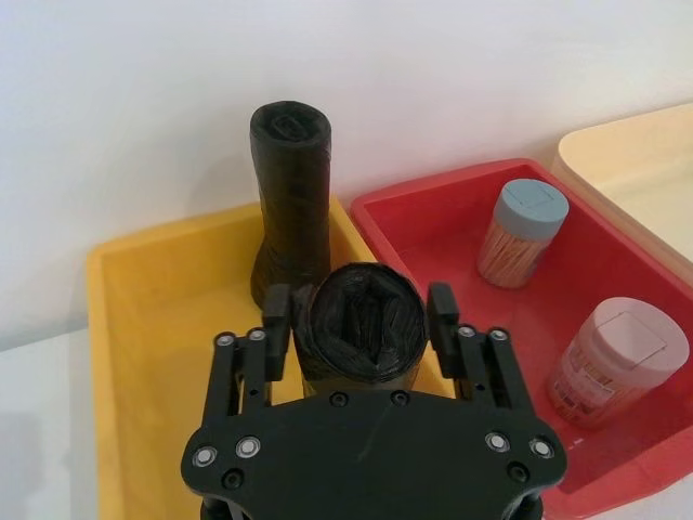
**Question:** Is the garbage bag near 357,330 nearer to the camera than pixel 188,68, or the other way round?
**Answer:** the garbage bag near 357,330

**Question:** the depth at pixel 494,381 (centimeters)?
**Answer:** 14.1 cm

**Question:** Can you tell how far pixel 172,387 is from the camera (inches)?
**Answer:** 11.8 in

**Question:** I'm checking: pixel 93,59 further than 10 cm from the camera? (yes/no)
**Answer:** yes

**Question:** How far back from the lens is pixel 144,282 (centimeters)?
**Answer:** 32.3 cm

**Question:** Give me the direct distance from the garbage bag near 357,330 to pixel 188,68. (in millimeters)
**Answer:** 189 mm

